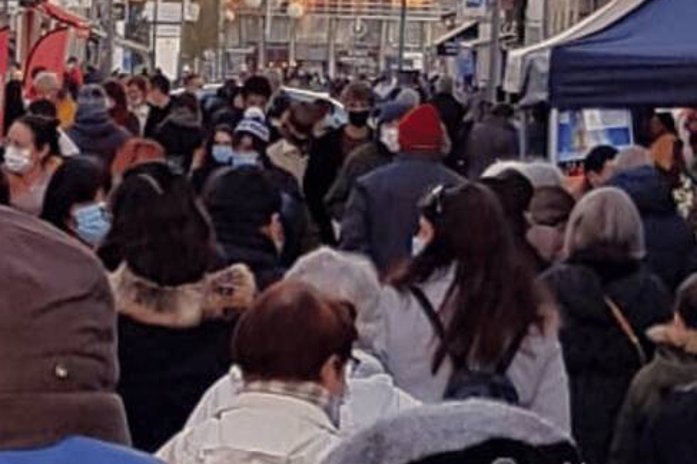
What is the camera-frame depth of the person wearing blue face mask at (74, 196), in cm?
961.7
